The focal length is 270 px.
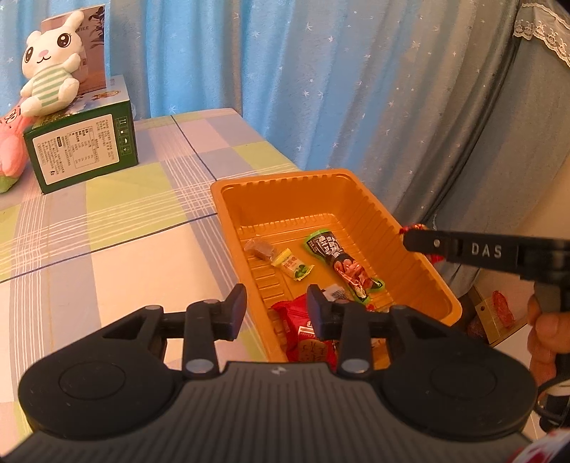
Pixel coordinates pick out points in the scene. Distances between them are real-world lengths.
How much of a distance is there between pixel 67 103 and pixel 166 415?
48.1 cm

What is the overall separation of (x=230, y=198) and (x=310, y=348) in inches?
8.04

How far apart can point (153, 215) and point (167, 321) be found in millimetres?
305

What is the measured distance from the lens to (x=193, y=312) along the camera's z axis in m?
0.088

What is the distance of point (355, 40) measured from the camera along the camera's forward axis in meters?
0.647

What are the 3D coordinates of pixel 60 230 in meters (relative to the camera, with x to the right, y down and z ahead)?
(-0.324, 0.007, 0.299)

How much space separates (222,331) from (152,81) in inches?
29.06

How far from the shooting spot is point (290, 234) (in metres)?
0.371

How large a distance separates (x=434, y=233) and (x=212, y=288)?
235mm

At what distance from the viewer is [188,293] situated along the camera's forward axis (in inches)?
11.14

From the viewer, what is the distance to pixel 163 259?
30.8 centimetres

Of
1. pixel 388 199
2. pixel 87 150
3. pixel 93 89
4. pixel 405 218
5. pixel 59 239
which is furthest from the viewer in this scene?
pixel 405 218

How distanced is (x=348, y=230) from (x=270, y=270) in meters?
0.140

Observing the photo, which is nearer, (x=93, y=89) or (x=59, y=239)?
(x=59, y=239)

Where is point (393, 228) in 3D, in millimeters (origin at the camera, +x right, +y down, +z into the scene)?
(147, 4, 318)

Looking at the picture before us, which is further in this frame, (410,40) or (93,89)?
(410,40)

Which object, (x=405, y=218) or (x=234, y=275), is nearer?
(x=234, y=275)

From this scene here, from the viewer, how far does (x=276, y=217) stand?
1.242ft

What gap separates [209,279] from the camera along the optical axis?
301 millimetres

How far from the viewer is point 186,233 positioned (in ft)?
1.126

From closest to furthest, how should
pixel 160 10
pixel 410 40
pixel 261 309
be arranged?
pixel 261 309
pixel 160 10
pixel 410 40

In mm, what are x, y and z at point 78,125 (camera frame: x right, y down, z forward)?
(-319, -161, 317)

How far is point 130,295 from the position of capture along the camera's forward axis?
0.264m
